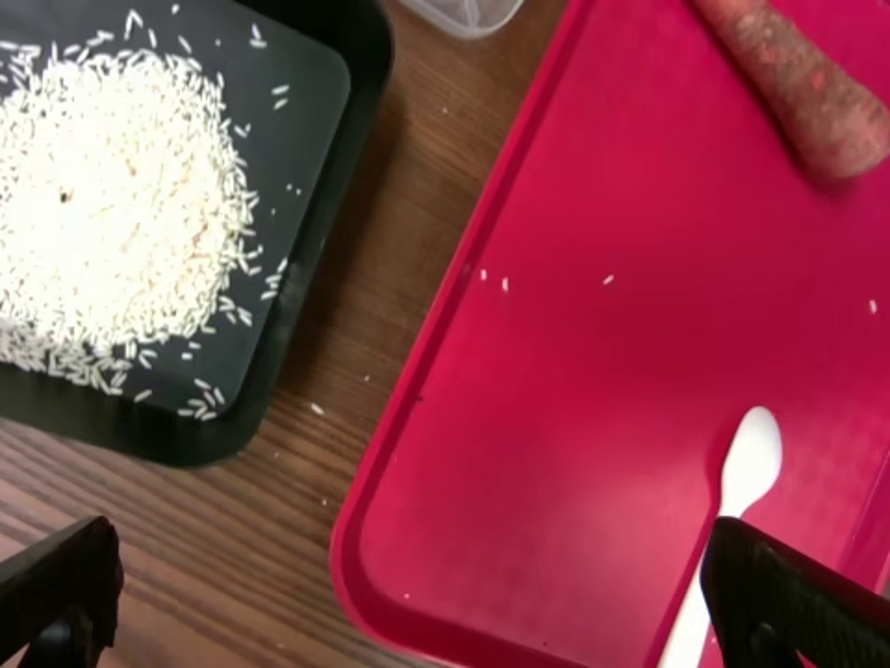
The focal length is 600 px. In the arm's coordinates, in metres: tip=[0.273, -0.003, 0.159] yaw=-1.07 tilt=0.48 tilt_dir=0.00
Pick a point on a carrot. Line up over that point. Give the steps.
Carrot: at (837, 123)
Spot straight below the gripper: (320, 395)
Offset right in the picture ≈ 0.240 m
Offset up in the picture ≈ 0.128 m
Picture right, in the arm's axes = (cos(yaw), sin(yaw)) = (cos(-1.07), sin(-1.07)) = (0.480, -0.877)
Picture up, in the arm's axes = (-sin(yaw), cos(yaw)) = (0.877, 0.480)
Move = offset right * picture right + offset up * picture up = 0.240 * (0.480, -0.877) + 0.128 * (0.877, 0.480) = (0.227, -0.149) m
Target = tip + move = (0.273, -0.003) + (0.227, -0.149) = (0.500, -0.152) m
Distance to move = sqrt(0.227^2 + (-0.149)^2) = 0.272 m
Already lined up (within 0.02 m)? 0.272 >= 0.02, so no
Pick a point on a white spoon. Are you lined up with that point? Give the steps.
White spoon: at (751, 470)
Spot straight below the gripper: (320, 395)
Offset right in the picture ≈ 0.224 m
Offset up in the picture ≈ -0.045 m
Picture right, in the arm's axes = (cos(yaw), sin(yaw)) = (cos(-1.07), sin(-1.07)) = (0.480, -0.877)
Picture up, in the arm's axes = (-sin(yaw), cos(yaw)) = (0.877, 0.480)
Move = offset right * picture right + offset up * picture up = 0.224 * (0.480, -0.877) + (-0.045) * (0.877, 0.480) = (0.068, -0.218) m
Target = tip + move = (0.273, -0.003) + (0.068, -0.218) = (0.341, -0.221) m
Distance to move = sqrt(0.068^2 + (-0.218)^2) = 0.228 m
Lined up (within 0.02 m)? 0.228 >= 0.02, so no
